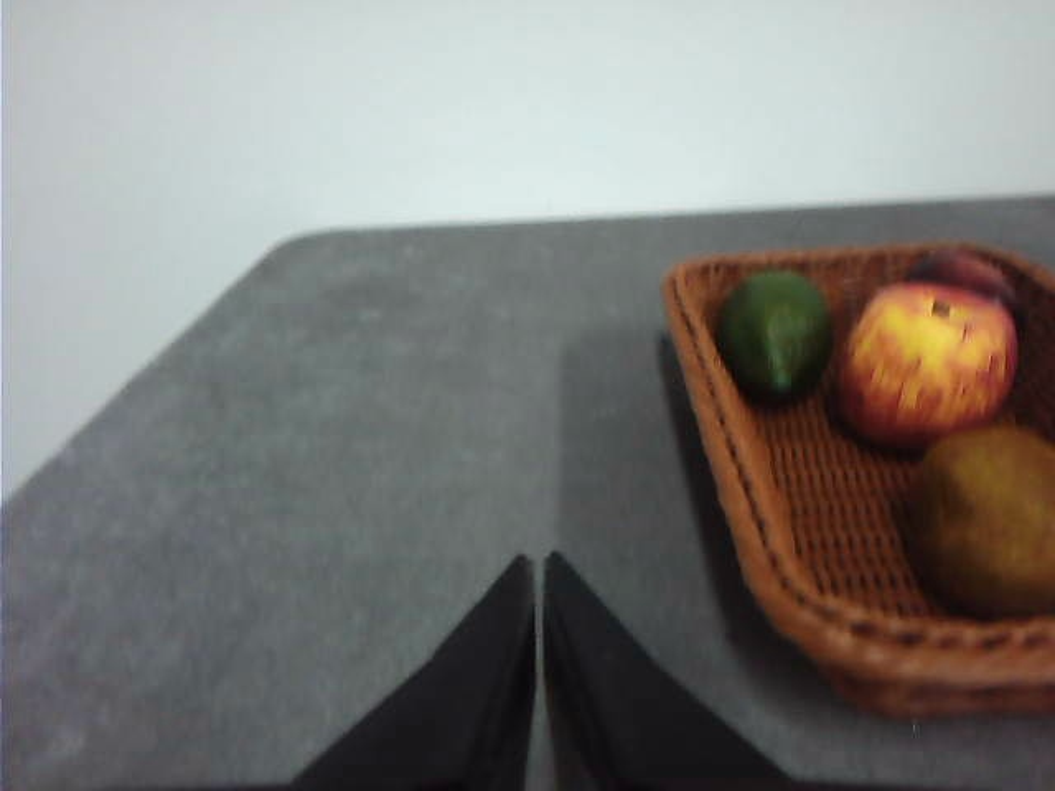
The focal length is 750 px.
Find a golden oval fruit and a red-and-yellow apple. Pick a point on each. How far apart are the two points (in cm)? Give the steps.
Golden oval fruit: pixel (991, 521), depth ≈ 24.2 cm
Red-and-yellow apple: pixel (925, 360), depth ≈ 30.7 cm
Gap across the image ≈ 5.6 cm
Depth gap = 30.7 − 24.2 = 6.5 cm
Straight-line distance = √(gap across the image² + depth gap²) = √(5.6² + 6.5²) = 8.6 cm
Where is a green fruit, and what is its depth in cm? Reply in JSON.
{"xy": [775, 332], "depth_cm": 36.1}
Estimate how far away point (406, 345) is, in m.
0.495
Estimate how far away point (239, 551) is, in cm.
32.7
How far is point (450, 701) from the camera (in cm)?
8.0
